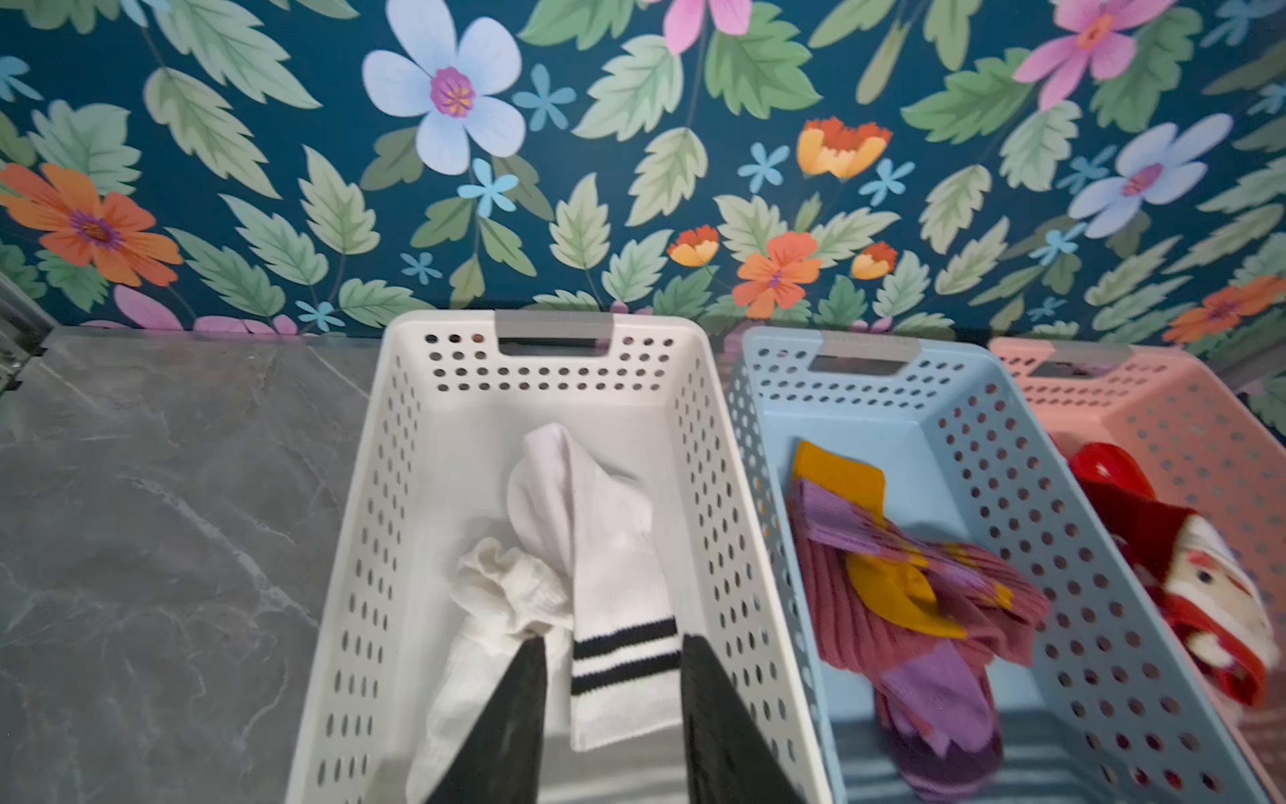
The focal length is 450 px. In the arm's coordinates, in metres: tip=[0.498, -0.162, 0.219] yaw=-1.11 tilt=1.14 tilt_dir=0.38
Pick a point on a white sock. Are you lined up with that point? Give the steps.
White sock: pixel (578, 514)
Going straight down, the gripper lands at: (564, 732)
Gap right in the picture: about -0.003 m
Gap up in the picture: about 0.091 m
Picture right, in the arm's axes = (cos(yaw), sin(yaw)) = (cos(-1.11), sin(-1.11)) = (0.445, -0.896)
Picture up, in the arm's axes = (-sin(yaw), cos(yaw)) = (0.896, 0.445)
Move = gap right * picture right + gap up * picture up = -0.003 * (0.445, -0.896) + 0.091 * (0.896, 0.445) = (0.080, 0.043) m
Target = tip + move = (0.498, -0.162) + (0.080, 0.043) = (0.578, -0.119) m
Distance to move = sqrt(0.080^2 + 0.043^2) = 0.091 m
Lined up (within 0.02 m)? 0.091 >= 0.02, so no
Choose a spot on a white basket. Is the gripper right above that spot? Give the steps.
White basket: pixel (457, 397)
Going straight down, the gripper lands at: (564, 732)
Gap right in the picture: about -0.095 m
Gap up in the picture: about 0.193 m
Picture right, in the arm's axes = (cos(yaw), sin(yaw)) = (cos(-1.11), sin(-1.11)) = (0.445, -0.896)
Picture up, in the arm's axes = (-sin(yaw), cos(yaw)) = (0.896, 0.445)
Move = gap right * picture right + gap up * picture up = -0.095 * (0.445, -0.896) + 0.193 * (0.896, 0.445) = (0.131, 0.171) m
Target = tip + move = (0.498, -0.162) + (0.131, 0.171) = (0.629, 0.009) m
Distance to move = sqrt(0.131^2 + 0.171^2) = 0.215 m
Lined up (within 0.02 m)? 0.215 >= 0.02, so no
